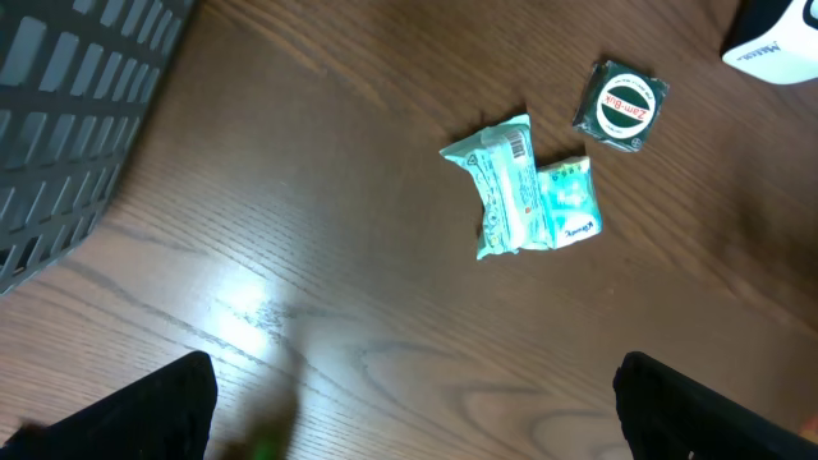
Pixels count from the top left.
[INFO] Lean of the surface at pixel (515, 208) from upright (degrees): 84
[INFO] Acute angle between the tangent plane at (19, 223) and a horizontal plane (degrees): 84
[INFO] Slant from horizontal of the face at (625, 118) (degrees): 12
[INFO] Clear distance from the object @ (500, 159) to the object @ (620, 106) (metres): 0.04
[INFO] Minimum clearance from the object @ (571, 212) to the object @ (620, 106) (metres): 0.02
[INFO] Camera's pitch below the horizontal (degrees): 75
